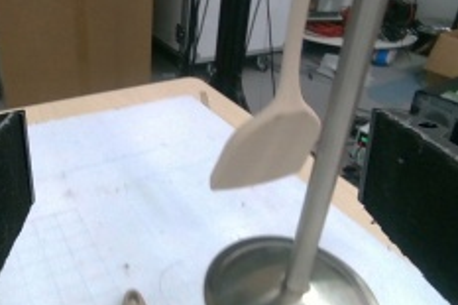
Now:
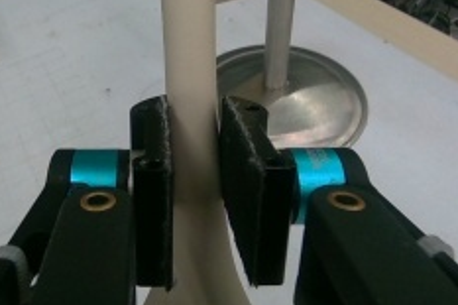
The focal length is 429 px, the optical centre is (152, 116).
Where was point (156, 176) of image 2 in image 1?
on the gripper
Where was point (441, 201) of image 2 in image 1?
out of view
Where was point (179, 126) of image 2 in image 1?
out of view
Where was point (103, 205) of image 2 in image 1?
on the gripper
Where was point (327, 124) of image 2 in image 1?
out of view
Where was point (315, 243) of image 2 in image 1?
on the gripper
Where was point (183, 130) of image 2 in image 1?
out of view
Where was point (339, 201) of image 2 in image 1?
on the gripper
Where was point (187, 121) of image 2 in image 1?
out of view
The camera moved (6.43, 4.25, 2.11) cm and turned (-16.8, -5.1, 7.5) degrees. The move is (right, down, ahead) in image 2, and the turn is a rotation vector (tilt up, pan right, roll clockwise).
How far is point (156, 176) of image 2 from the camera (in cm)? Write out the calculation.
Match in image 1: it moves with the camera, so can't triangulate
Depth ≈ 7.5 cm
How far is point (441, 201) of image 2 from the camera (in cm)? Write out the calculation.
Match in image 1: out of view, so can't triangulate
Depth ≈ 27.3 cm
